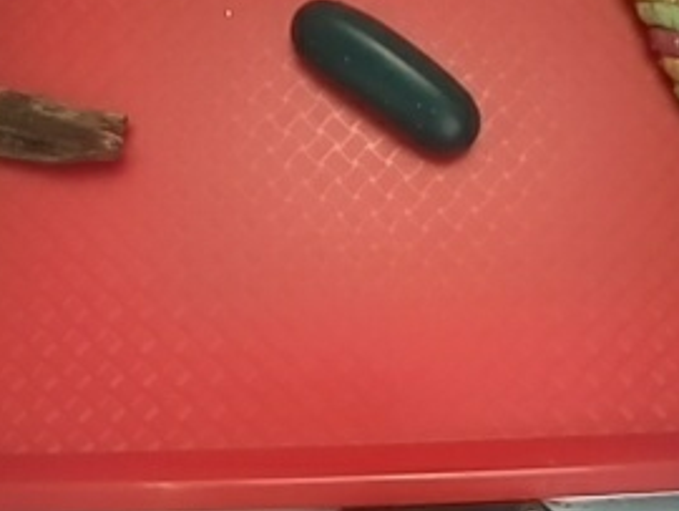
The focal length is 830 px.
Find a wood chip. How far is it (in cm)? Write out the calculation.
Location: (36, 127)
Edge pixels: (30, 162), (38, 97)
Apparent size = √((38 − 30)² + (162 − 97)²) = 65 px
Actual size ≈ 2.2 cm
Distance from the camera = focal length × actual size / apparent size = 830 × 2.2 / 65 = 28.1 cm
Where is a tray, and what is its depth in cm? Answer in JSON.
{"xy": [375, 331], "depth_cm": 28.7}
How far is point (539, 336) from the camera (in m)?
0.288
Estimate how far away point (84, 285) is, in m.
0.286
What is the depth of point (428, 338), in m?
0.287
